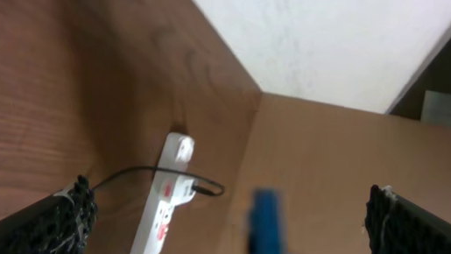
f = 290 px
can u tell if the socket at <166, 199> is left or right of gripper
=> Pretty sure it's left.
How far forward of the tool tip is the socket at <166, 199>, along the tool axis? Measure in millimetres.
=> 248 millimetres from the fingertips.
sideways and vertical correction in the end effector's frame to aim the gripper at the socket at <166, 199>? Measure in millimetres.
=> Move 101 millimetres to the left and 247 millimetres down.
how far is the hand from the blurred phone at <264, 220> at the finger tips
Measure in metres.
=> Around 0.021 metres to the blurred phone at <264, 220>.
